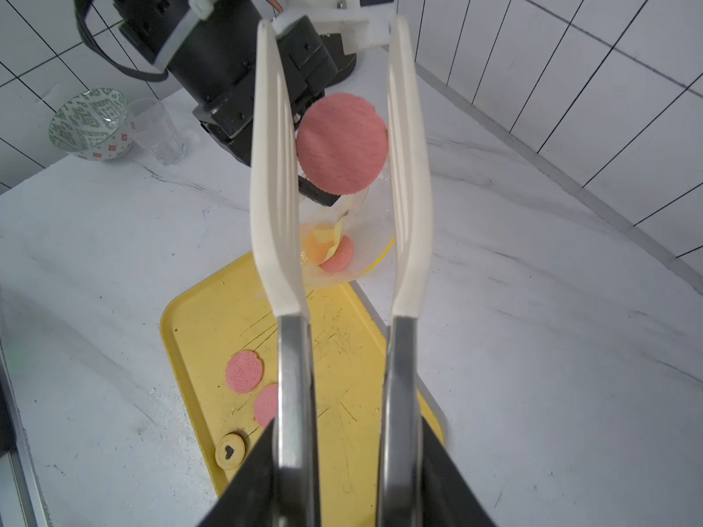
[INFO] depth gap pixel column 65, row 81 vs pixel column 10, row 323: 8 cm.
[INFO] Euclidean pixel column 5, row 478–pixel column 355, row 482: 38 cm.
[INFO] lens-to-pixel column 563, row 489 distance: 29 cm.
[INFO] pixel column 355, row 482 depth: 30 cm.
[INFO] distance camera to pixel column 5, row 478: 31 cm.
[INFO] distance from pixel column 10, row 323 to pixel column 83, row 383: 14 cm.
